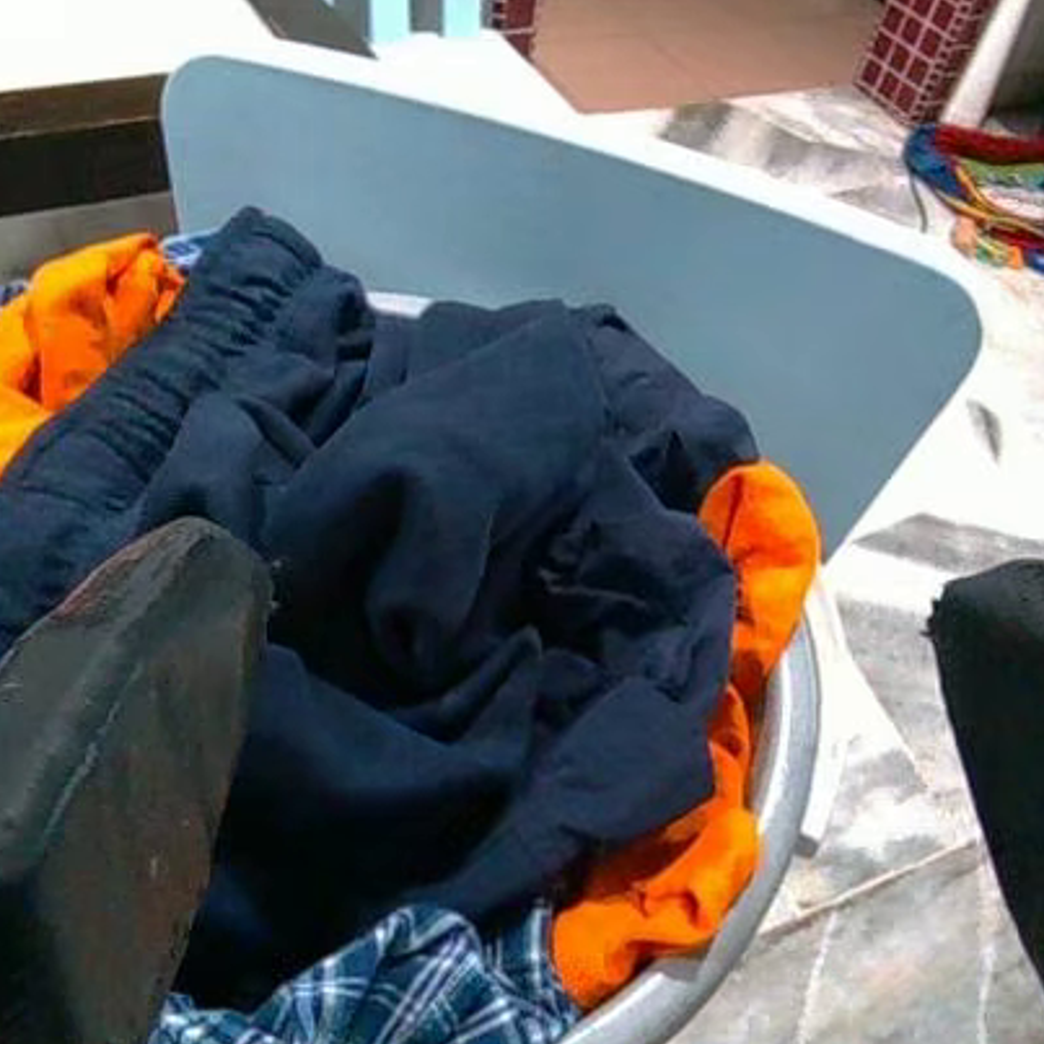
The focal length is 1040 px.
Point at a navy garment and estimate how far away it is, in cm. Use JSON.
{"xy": [465, 488], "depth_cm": 28.7}
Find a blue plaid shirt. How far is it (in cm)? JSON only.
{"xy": [413, 1009], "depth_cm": 24.9}
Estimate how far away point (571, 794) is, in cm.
30.1
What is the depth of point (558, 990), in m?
0.276
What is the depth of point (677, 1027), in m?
0.277
